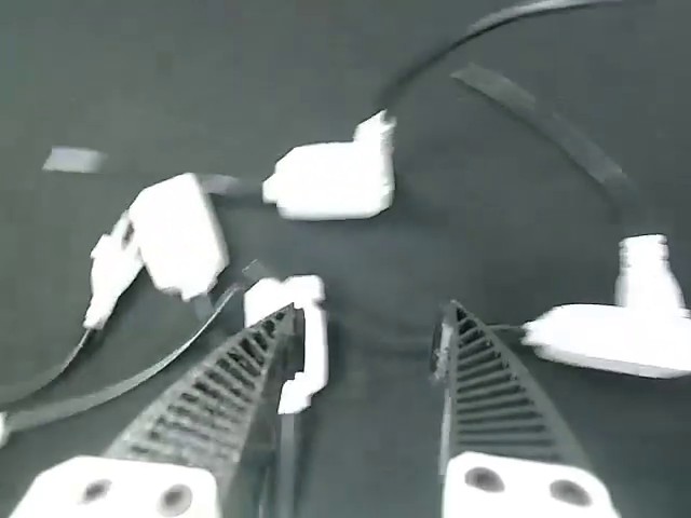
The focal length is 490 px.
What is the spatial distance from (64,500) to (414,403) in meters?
0.167

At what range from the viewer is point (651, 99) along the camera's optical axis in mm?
251

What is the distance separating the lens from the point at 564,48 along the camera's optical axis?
266 mm

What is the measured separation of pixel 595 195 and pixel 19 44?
1.140ft

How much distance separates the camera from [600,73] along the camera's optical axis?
25.9 cm

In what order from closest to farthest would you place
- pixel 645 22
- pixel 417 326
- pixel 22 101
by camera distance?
pixel 417 326 < pixel 645 22 < pixel 22 101

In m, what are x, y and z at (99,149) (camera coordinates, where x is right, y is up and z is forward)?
(-0.134, 0.057, 0.276)

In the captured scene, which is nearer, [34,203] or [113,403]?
[113,403]

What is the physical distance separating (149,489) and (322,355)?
0.145m

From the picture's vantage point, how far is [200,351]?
234 mm

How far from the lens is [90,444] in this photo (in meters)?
0.226

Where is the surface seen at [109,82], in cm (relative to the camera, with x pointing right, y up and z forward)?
(-13.5, 10.0, 29.1)

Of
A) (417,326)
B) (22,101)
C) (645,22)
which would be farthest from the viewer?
(22,101)

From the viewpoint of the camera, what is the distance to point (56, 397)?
23.4 cm

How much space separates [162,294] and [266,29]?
166mm

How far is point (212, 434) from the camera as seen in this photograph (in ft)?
0.284

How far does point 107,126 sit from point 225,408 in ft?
0.789

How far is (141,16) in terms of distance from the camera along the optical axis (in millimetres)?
305

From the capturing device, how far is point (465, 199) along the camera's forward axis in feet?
0.804

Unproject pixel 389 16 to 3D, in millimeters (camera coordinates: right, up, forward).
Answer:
(29, 136, 285)

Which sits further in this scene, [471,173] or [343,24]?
[343,24]

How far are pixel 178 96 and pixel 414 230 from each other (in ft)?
0.514

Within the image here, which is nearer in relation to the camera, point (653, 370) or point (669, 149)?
point (653, 370)
